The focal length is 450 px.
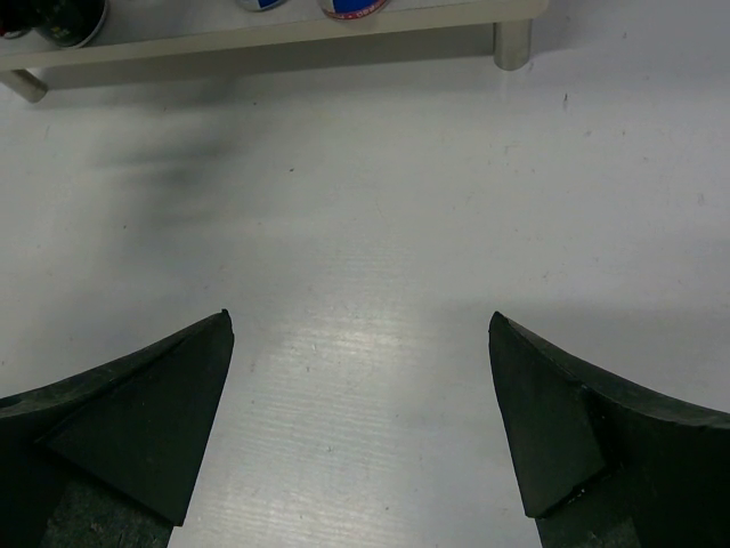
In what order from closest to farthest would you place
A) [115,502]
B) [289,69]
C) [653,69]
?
[115,502]
[653,69]
[289,69]

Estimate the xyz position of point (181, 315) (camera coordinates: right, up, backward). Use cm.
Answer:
(-13.7, -3.1, -31.9)

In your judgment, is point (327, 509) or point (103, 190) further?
point (103, 190)

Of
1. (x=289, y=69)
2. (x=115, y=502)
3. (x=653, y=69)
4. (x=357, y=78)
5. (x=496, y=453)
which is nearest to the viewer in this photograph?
(x=115, y=502)

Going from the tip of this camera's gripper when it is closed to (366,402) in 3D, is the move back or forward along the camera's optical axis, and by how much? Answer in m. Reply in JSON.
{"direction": "forward", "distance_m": 0.116}

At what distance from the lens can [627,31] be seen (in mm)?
295

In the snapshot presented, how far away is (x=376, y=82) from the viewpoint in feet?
1.105

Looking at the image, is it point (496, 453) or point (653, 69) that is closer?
point (496, 453)

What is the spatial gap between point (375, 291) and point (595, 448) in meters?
0.213

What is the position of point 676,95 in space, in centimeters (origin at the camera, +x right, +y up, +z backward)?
(18.5, 10.8, -27.2)

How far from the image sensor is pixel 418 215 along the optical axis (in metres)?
0.294

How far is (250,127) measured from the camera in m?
0.356

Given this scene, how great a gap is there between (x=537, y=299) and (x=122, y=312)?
29.3 cm

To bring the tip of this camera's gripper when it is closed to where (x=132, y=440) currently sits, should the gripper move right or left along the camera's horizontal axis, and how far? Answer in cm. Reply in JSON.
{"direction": "left", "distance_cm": 4.4}

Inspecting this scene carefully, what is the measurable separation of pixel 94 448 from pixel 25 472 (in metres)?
0.015

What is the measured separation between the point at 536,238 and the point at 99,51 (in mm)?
347

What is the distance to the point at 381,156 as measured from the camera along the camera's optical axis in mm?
315

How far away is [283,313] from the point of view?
298 millimetres

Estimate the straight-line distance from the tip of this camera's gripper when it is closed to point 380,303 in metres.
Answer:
0.133

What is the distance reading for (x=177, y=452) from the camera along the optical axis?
11.1cm

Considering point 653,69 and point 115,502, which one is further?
point 653,69

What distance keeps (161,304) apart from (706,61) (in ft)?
1.296

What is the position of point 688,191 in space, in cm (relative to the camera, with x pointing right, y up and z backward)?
(17.9, 4.6, -25.3)

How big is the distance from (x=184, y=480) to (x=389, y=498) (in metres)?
0.159

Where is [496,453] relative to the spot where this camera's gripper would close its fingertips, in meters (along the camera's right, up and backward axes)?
(0.071, -0.078, -0.089)

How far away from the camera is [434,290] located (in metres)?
0.275

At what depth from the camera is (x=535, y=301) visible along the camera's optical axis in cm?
25.7
